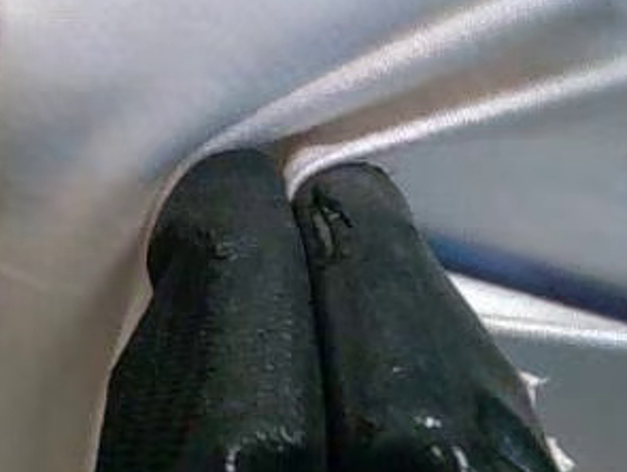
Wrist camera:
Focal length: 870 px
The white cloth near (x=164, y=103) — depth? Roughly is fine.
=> Around 0.09 meters.
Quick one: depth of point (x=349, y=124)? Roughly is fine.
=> The camera is 0.10 meters from point (x=349, y=124).
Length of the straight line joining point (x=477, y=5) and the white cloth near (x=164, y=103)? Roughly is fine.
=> 0.04 meters or so.
